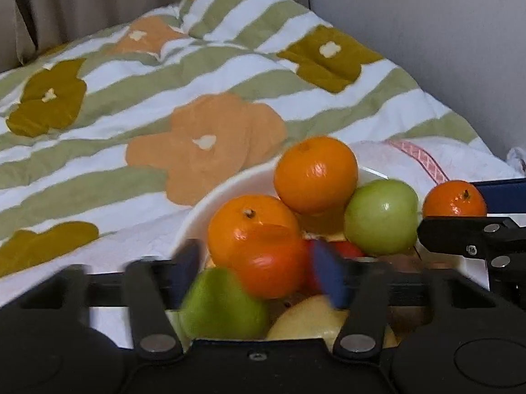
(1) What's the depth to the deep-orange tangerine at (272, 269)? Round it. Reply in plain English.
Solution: The depth of the deep-orange tangerine at (272, 269) is 17 cm.
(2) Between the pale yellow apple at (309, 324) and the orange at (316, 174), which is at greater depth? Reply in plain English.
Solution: Comparing the pale yellow apple at (309, 324) with the orange at (316, 174), the object at greater depth is the orange.
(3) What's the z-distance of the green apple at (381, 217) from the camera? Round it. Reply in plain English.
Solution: The green apple at (381, 217) lies at roughly 21 cm from the camera.
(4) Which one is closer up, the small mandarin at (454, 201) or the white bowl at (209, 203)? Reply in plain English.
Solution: Of the small mandarin at (454, 201) and the white bowl at (209, 203), the camera is closer to the small mandarin.
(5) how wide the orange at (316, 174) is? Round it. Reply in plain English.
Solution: Edge to edge, the orange at (316, 174) spans 6 cm.
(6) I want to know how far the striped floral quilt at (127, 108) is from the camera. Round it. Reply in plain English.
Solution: The distance between the lens and the striped floral quilt at (127, 108) is 67 cm.
